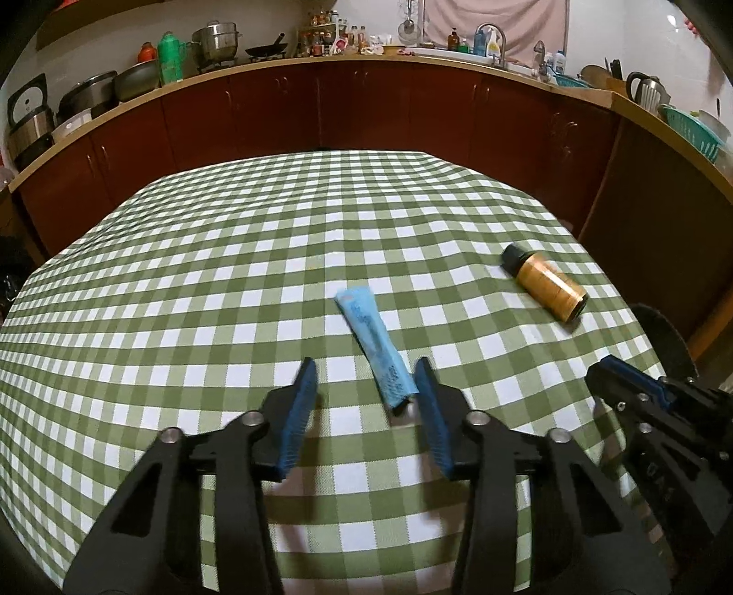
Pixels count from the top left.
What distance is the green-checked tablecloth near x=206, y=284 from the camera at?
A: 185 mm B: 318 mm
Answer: A
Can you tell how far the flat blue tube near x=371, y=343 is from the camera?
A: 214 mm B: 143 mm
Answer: B
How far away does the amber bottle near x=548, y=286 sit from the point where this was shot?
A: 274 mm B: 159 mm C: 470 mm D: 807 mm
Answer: B
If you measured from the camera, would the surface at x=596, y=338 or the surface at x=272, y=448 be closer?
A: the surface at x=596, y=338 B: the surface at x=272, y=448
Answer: B
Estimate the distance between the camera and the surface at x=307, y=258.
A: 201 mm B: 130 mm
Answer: A
